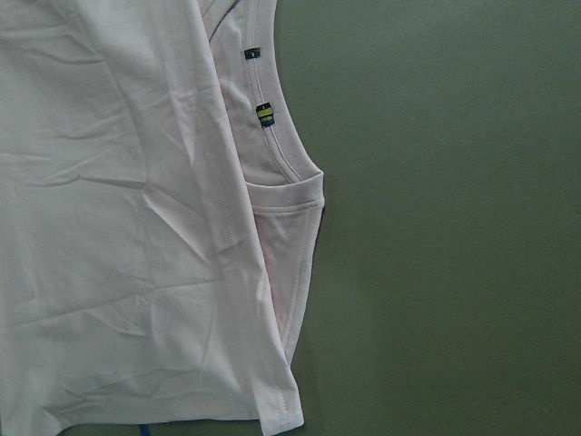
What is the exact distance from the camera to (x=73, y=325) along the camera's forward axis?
0.370 m

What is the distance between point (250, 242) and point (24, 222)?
0.229 m

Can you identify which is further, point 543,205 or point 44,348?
point 44,348

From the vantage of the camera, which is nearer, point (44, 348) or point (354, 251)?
point (354, 251)

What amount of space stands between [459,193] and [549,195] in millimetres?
53

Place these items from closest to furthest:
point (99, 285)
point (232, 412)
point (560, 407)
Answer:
point (560, 407) < point (232, 412) < point (99, 285)

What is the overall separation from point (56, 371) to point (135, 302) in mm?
105

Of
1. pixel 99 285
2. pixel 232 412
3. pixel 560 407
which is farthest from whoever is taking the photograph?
pixel 99 285

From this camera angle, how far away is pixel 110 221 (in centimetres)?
36.2

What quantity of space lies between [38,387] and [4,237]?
14.3cm

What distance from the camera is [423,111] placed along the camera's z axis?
288 mm

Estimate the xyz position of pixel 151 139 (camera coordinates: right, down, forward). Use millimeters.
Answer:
(-117, -64, 350)

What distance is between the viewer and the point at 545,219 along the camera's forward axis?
26.4cm

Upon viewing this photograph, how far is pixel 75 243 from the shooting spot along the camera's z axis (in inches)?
14.65

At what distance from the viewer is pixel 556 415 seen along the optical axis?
0.850 ft

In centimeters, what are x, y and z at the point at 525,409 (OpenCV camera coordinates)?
(14.8, 12.2, 26.4)

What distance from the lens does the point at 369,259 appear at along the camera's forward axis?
0.971ft

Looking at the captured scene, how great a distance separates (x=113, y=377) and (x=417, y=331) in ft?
0.836

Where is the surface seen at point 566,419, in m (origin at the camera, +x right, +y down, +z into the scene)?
(0.170, 0.125, 0.257)

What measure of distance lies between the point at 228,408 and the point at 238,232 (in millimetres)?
136

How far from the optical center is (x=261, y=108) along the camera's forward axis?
0.323 meters

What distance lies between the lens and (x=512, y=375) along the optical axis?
0.267m
